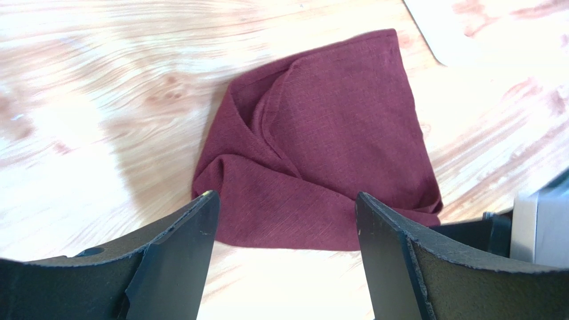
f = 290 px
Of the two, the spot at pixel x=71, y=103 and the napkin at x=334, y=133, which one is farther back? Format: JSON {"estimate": "napkin at x=334, y=133"}
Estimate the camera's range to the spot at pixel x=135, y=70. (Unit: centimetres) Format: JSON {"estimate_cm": 19.0}
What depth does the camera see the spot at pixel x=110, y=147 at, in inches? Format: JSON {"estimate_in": 7.3}
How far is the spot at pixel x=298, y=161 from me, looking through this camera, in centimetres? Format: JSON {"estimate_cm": 24.7}
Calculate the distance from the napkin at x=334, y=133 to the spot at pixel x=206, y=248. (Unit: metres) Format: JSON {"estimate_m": 0.167}
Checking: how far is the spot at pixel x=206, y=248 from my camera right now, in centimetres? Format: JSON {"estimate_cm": 12.8}
